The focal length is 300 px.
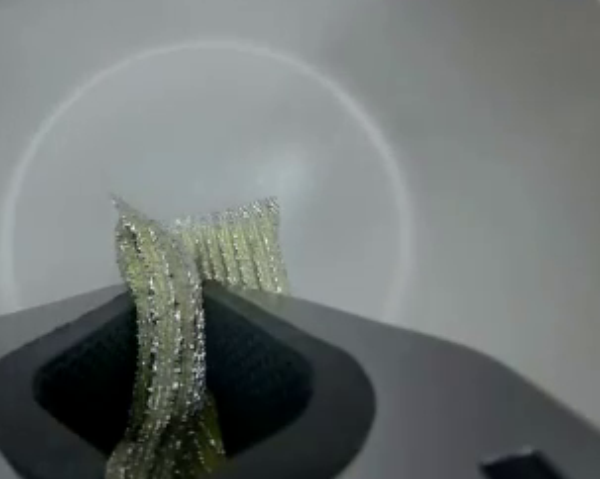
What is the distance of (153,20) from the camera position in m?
0.116

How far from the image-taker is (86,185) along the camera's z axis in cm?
11.4

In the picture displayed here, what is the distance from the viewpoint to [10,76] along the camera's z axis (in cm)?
8.3

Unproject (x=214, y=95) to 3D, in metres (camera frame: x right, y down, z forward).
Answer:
(-0.040, -0.071, 0.135)

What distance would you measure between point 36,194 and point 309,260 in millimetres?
132

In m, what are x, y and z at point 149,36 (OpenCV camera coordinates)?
(-0.074, -0.105, 0.119)

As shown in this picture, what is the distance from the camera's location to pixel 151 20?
0.378 feet

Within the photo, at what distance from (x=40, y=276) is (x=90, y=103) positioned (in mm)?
90

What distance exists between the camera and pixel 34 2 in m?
0.072

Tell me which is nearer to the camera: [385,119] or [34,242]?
[34,242]

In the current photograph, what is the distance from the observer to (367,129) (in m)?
0.151

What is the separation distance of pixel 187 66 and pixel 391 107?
0.108 meters

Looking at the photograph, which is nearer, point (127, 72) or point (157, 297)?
point (157, 297)

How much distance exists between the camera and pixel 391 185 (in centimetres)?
15.4

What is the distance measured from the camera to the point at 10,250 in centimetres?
10.2

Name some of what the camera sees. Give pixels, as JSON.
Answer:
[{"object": "yellow-green mesh scrubber", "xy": [177, 359]}]

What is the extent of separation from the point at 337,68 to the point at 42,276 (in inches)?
7.03
